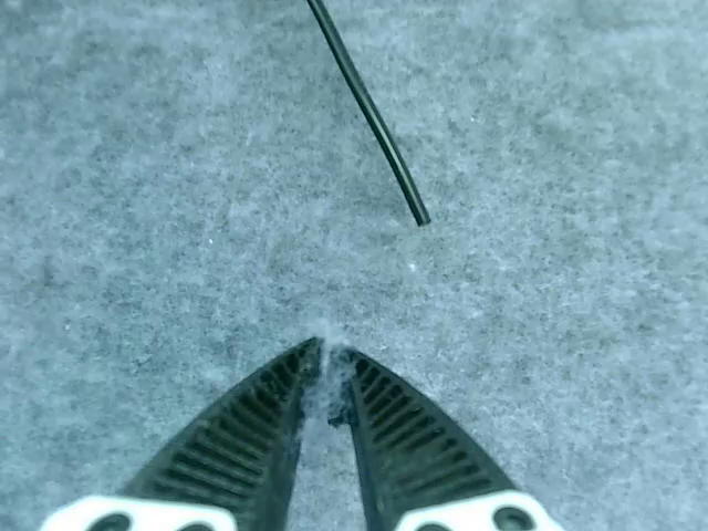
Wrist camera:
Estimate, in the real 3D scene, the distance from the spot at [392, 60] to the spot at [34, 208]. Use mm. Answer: 108 mm
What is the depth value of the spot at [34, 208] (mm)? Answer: 138 mm
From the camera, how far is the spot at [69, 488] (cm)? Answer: 12.8 cm
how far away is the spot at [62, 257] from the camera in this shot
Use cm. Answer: 13.7 cm
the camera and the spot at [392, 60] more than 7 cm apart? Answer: yes
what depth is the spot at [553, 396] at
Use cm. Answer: 12.9 cm
